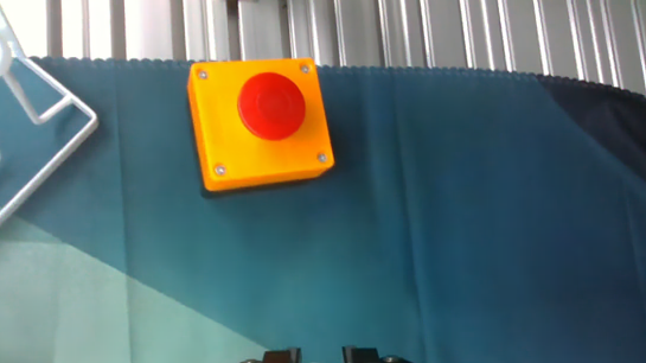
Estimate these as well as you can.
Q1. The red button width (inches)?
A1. Around 1.5 inches across.

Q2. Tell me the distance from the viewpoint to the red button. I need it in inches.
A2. 12.0 inches.

